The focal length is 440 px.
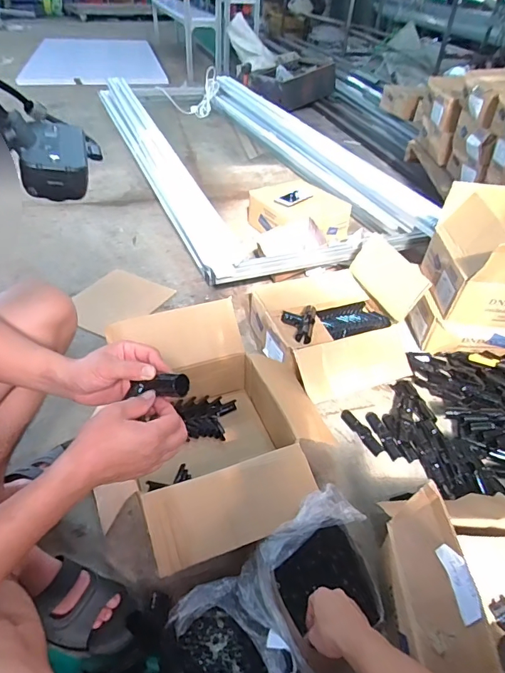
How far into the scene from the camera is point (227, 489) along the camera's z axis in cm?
76.0

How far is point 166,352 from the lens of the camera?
99.4cm

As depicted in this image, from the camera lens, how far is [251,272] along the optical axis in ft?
4.334

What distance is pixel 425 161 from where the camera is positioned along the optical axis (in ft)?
6.326

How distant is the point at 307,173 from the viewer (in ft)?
7.132

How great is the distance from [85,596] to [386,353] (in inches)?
33.61

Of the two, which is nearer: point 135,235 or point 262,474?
point 262,474

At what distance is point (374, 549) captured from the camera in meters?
0.827

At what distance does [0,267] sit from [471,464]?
1.469 m

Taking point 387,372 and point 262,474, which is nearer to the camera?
point 262,474

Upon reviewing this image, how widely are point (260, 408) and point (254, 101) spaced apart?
6.967 ft

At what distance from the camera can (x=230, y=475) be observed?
2.531 feet

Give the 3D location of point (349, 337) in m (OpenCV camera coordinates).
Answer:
(0.245, 0.002, 1.099)

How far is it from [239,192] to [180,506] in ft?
5.412

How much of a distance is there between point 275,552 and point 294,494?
0.102m

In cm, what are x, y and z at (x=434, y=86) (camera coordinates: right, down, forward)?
(76.7, -105.2, 184.3)

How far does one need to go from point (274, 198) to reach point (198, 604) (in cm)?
135.0

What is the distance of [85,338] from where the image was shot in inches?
49.22

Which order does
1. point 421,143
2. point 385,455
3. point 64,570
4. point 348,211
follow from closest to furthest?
1. point 64,570
2. point 385,455
3. point 348,211
4. point 421,143

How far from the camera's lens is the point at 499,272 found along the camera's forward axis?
1.002 metres

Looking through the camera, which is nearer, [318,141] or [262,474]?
[262,474]

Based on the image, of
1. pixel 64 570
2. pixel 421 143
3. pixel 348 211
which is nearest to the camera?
pixel 64 570

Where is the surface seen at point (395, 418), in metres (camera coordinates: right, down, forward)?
(0.338, 0.196, 1.038)
